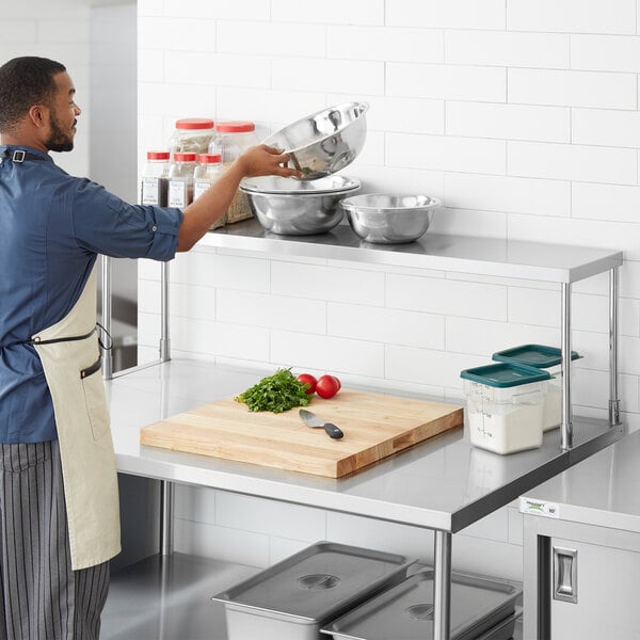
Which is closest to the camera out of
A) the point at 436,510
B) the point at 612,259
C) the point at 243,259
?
the point at 436,510

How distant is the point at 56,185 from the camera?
441 cm

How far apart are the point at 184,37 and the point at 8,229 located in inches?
62.9

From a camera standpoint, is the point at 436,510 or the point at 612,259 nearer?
the point at 436,510

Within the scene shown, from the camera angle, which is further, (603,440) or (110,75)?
(110,75)

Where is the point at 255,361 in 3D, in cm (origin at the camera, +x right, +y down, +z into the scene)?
(-18, 12, 599)

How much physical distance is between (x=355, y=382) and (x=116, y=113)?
5.24 feet

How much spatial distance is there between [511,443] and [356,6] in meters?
1.33

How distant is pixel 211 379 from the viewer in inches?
229

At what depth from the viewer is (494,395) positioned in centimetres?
470

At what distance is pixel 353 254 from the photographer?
5053mm

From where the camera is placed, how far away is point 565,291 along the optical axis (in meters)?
4.71

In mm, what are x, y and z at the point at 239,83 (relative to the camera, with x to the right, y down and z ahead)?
(-220, -647, 5776)

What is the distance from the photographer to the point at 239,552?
6.15 meters

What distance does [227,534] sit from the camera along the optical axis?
20.2ft

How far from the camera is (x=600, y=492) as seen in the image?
13.9 ft

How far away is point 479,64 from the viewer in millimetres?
5221

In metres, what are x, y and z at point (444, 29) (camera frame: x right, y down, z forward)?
(0.31, -0.73, 5.27)

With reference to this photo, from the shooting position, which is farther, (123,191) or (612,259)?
(123,191)

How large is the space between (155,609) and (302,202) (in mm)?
1245

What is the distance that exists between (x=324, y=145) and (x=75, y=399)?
0.86m

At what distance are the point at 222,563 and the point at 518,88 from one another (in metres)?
1.79

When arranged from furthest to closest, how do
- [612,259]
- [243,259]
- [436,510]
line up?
1. [243,259]
2. [612,259]
3. [436,510]
